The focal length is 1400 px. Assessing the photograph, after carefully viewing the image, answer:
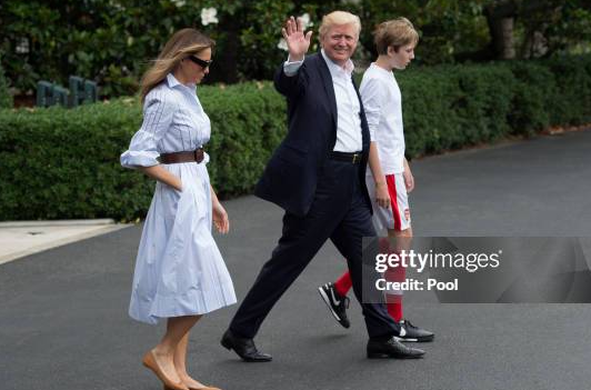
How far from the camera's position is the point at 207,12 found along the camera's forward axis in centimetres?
1755

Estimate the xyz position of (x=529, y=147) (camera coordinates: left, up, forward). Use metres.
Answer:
(-3.31, 0.68, 19.80)

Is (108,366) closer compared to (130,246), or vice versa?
(108,366)

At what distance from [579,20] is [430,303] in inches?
536

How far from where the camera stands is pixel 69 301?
9.07 metres

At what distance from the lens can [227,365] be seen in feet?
23.8

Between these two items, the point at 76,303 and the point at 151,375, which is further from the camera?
the point at 76,303

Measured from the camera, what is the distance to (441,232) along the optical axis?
461 inches

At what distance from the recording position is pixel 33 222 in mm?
12470

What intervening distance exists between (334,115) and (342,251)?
78 centimetres

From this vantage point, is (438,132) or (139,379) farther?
(438,132)

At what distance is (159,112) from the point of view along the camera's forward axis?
6.47 metres

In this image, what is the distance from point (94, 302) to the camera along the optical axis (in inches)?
355

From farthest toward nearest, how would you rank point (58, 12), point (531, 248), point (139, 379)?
point (58, 12)
point (531, 248)
point (139, 379)

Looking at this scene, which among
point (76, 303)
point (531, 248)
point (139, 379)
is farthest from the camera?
point (531, 248)

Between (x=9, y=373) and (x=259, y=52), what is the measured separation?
12210 mm

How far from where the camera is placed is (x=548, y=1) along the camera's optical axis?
21548 mm

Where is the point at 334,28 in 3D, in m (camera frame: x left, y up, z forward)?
(-0.20, 0.83, 6.99)

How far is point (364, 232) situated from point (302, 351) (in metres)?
0.78

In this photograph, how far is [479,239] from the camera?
11377 mm

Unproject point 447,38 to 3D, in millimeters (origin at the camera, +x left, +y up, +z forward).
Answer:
(-2176, 2247, 20102)

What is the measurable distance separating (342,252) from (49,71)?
11.8 m

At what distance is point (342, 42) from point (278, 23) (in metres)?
11.0
